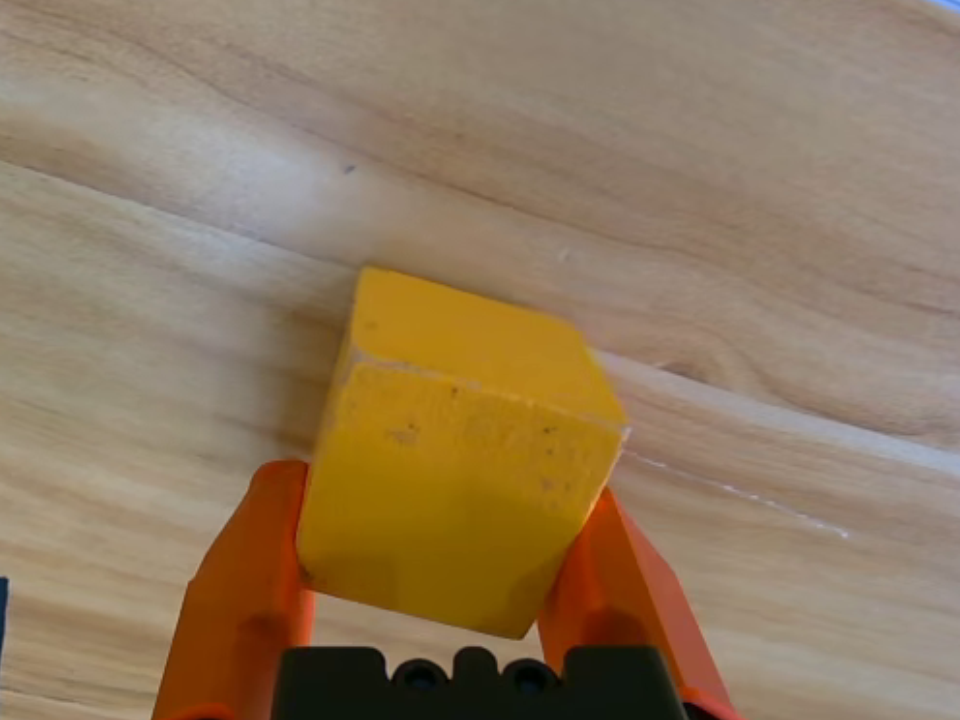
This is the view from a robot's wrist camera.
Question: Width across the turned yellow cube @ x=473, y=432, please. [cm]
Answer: The breadth of the turned yellow cube @ x=473, y=432 is about 4.1 cm.

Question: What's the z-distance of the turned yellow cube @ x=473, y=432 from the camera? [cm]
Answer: From where the picture was taken, the turned yellow cube @ x=473, y=432 is about 10.5 cm away.

